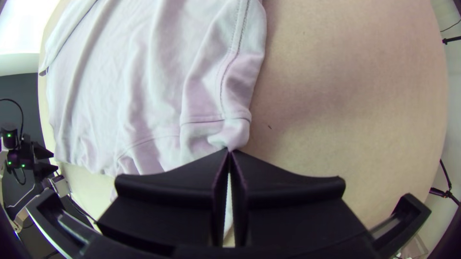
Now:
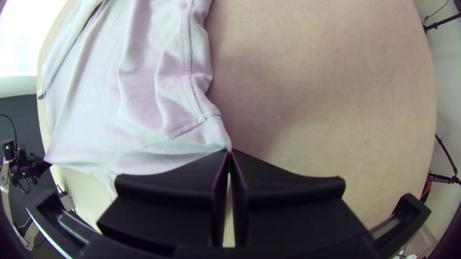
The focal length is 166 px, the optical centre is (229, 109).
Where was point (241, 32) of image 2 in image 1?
[301, 16]
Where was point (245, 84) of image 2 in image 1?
[304, 69]
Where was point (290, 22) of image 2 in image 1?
[346, 17]
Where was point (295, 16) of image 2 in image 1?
[350, 12]
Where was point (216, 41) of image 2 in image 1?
[275, 19]
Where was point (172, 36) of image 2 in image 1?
[227, 6]
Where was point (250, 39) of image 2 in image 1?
[311, 24]
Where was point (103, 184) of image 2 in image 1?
[108, 172]
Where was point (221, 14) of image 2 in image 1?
out of view
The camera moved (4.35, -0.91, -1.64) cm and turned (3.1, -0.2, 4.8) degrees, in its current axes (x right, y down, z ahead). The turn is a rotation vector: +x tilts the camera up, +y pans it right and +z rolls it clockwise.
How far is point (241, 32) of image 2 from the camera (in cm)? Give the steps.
Match in image 1: (301, 16)
Lens distortion: too large to triangulate
Depth ≈ 13.2 cm
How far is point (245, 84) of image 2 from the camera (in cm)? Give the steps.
Match in image 1: (304, 69)
Lens distortion: too large to triangulate
Depth ≈ 13.5 cm
